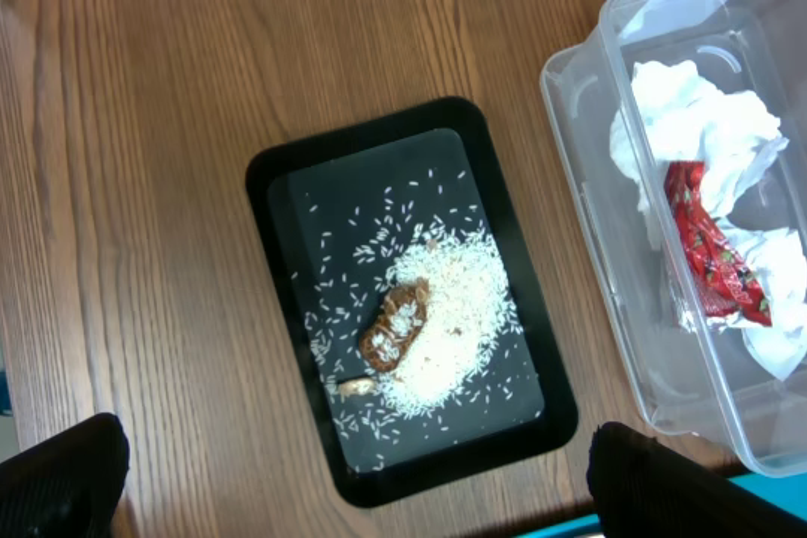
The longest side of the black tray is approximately 28.7cm.
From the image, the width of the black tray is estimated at 20.0cm.
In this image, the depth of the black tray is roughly 39.6cm.
